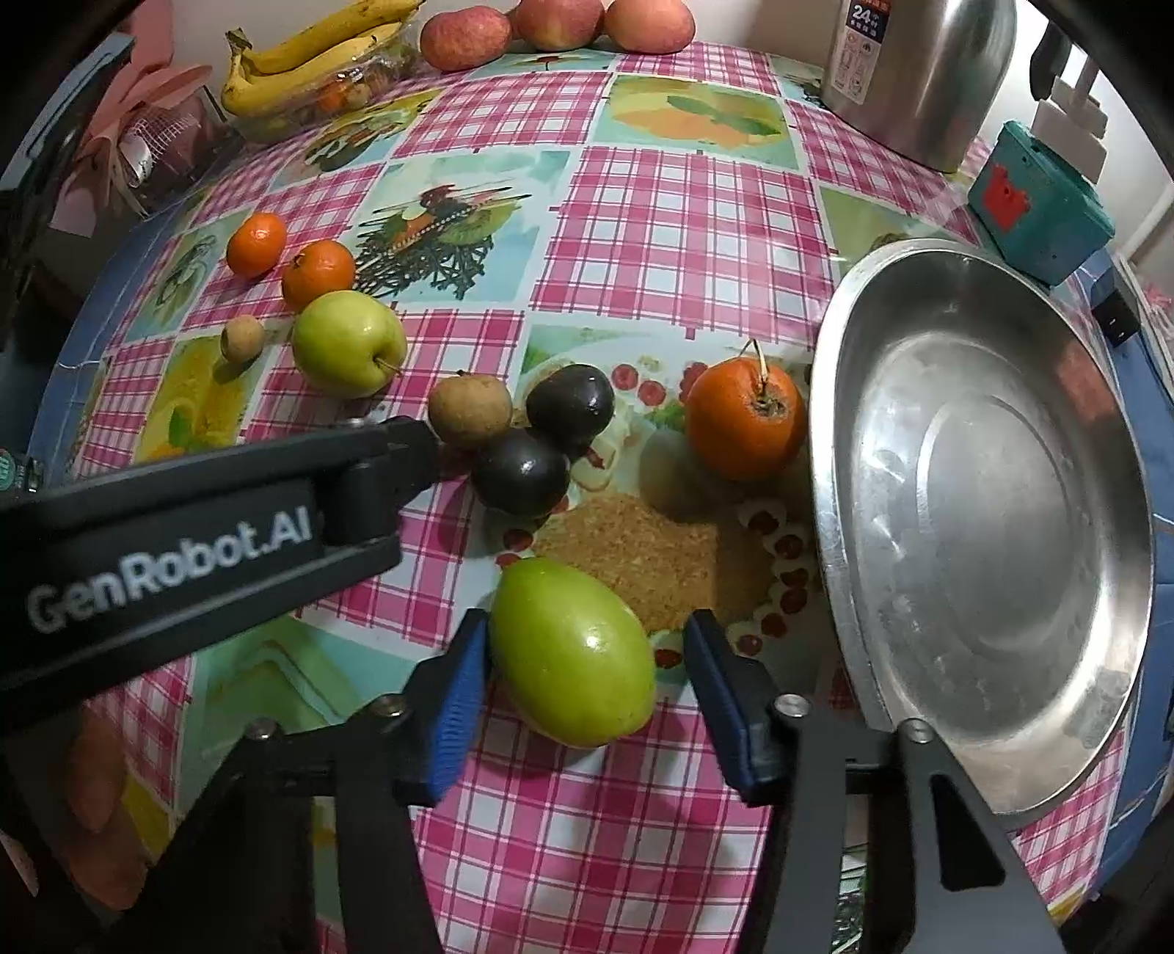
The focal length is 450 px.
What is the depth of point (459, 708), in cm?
8.4
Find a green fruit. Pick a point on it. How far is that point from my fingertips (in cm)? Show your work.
Where the fingertips would meet: at (588, 629), depth ≈ 12.9 cm
Green fruit: at (572, 654), depth ≈ 9.8 cm
Ahead = object depth − fingertip depth = 9.8 − 12.9 = -3.1 cm
Right of the fingertips ≈ -0.4 cm
Down from the fingertips ≈ -0.3 cm
Straight-line distance = √(ahead² + right² + down²) = √((-3.1)² + (-0.4)² + (-0.3)²) = 3.1 cm
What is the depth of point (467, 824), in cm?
11.3
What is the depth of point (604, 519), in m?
0.14
